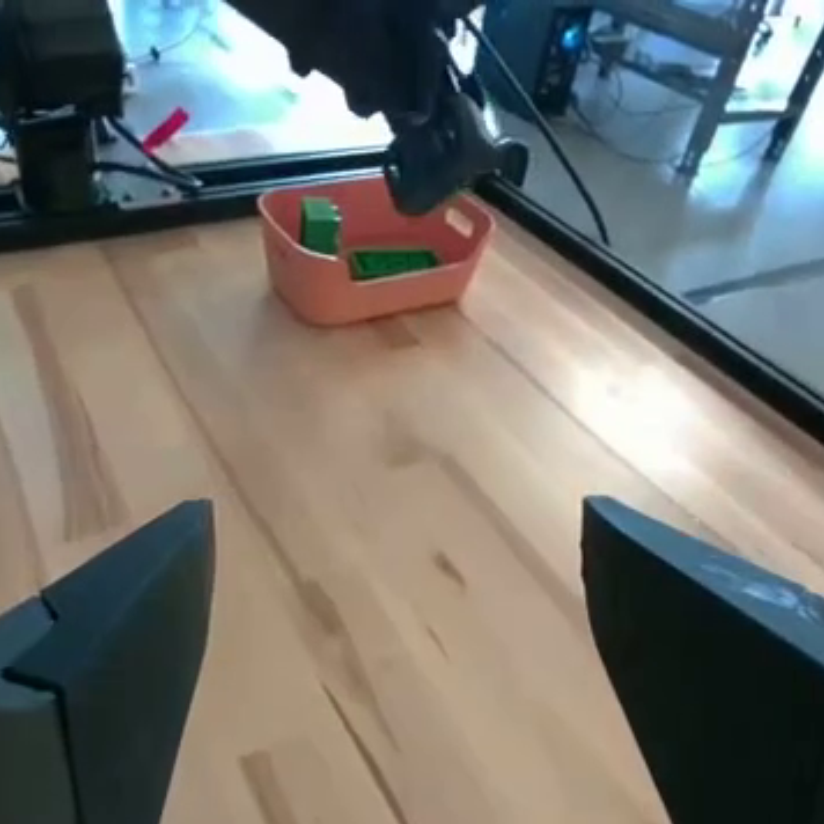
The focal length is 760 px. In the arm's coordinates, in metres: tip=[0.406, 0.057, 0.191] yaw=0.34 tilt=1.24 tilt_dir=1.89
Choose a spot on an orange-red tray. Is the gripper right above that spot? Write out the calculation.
Orange-red tray: pixel (371, 276)
Spot straight below the gripper: below the picture
Gap right in the picture ≈ 0.019 m
Gap up in the picture ≈ 0.388 m
Picture right, in the arm's axes = (cos(yaw), sin(yaw)) = (cos(0.34), sin(0.34)) = (0.943, 0.333)
Picture up, in the arm's axes = (-sin(yaw), cos(yaw)) = (-0.333, 0.943)
Move = gap right × picture right + gap up × picture up = 0.019 × (0.943, 0.333) + 0.388 × (-0.333, 0.943) = (-0.111, 0.372) m
New position = tip + move = (0.406, 0.057) + (-0.111, 0.372) = (0.295, 0.429) m
Distance to move = √((-0.111)² + 0.372²) = 0.388 m
Lined up (within 0.02 m)? 0.388 ≥ 0.02, so no
